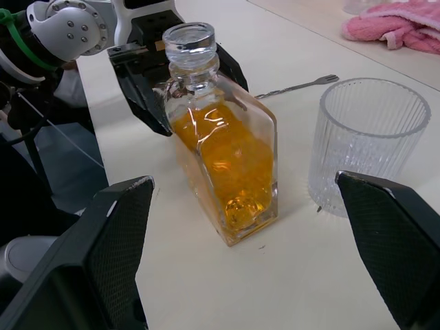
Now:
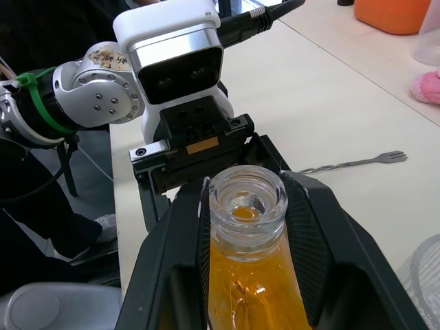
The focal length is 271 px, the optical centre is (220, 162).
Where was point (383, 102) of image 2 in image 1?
[320, 44]
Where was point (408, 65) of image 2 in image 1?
[340, 16]
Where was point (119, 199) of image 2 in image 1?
[101, 138]
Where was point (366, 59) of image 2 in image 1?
[306, 15]
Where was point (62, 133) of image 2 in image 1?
[43, 68]
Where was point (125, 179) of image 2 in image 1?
[103, 123]
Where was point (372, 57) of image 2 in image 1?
[311, 13]
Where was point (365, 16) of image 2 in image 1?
out of view
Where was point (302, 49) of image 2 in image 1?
[251, 13]
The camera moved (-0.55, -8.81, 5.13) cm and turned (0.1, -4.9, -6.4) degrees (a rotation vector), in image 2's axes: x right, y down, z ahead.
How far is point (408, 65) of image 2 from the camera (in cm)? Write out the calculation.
Same point in image 1: (340, 16)
Lens distortion: small
Without the rotation = (340, 16) rotated by (-0.1, 4.9, 6.4) degrees = (385, 26)
Disparity in y = 26 - 65 = -39 px
Pixels from centre = 26 - 162 = -136 px
Depth = (focal length · move down - pixels from centre · move ahead) / disparity = (271 · (-8.81) - (-136) · 5.13) / (-39) = (-2387.51 - (-697.68)) / (-39) = -1689.83 / (-39) = 43.3 cm
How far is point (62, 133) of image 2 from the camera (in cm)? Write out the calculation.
Same point in image 1: (43, 68)
Lens distortion: small
Without the rotation = (43, 68) rotated by (-0.1, 4.9, 6.4) degrees = (85, 56)
Disparity in y = 56 - 133 = -77 px
Pixels from centre = 56 - 162 = -106 px
Depth = (focal length · move down - pixels from centre · move ahead) / disparity = (271 · (-8.81) - (-106) · 5.13) / (-77) = (-2387.51 - (-543.78)) / (-77) = -1843.73 / (-77) = 23.9 cm
